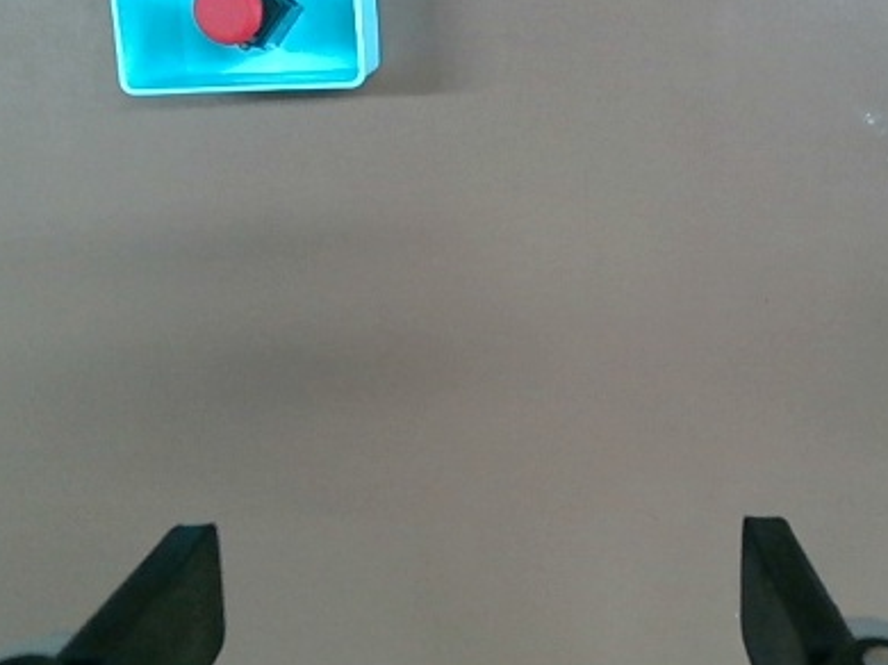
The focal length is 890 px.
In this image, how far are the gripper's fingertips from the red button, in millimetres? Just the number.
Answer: 409
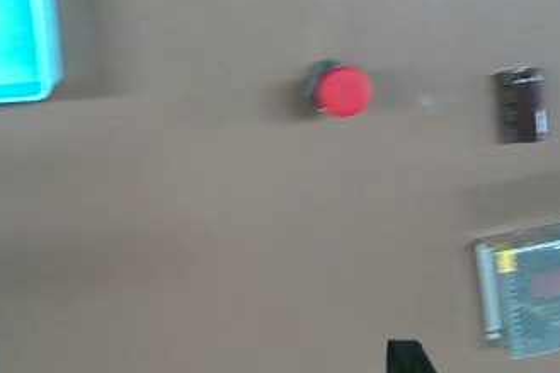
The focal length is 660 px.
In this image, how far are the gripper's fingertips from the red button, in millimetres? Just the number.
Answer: 355
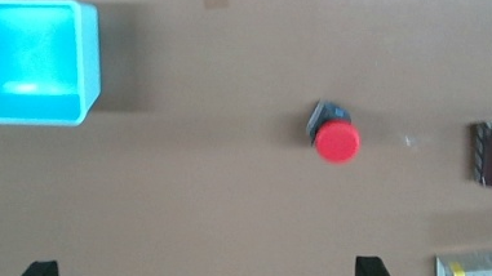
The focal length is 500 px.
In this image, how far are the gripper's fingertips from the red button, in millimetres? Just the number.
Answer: 287
